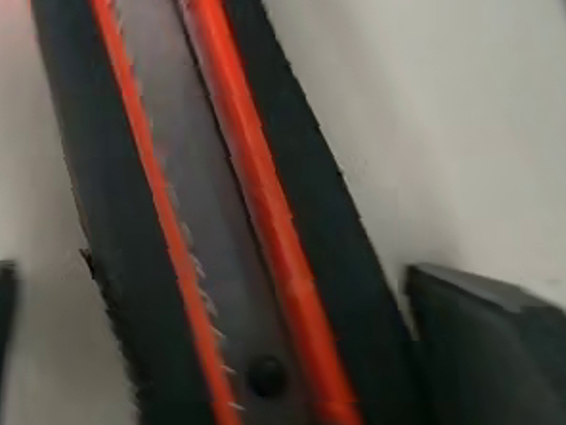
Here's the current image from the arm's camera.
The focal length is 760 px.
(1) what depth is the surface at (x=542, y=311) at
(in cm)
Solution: 8 cm
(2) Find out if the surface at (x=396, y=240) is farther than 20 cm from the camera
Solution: No
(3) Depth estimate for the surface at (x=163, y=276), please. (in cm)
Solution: 9 cm
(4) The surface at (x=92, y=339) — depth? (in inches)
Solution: 4 in
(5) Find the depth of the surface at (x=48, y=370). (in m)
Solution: 0.09 m
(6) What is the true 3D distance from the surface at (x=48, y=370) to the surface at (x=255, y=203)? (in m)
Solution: 0.03 m
